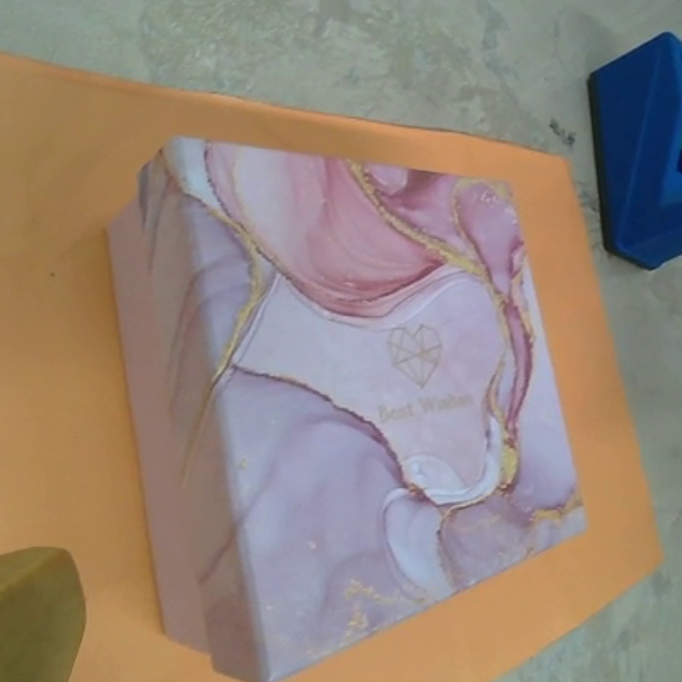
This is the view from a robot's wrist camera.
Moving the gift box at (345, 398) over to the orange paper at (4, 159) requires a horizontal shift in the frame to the left.
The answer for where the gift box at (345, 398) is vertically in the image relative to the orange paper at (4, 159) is down.
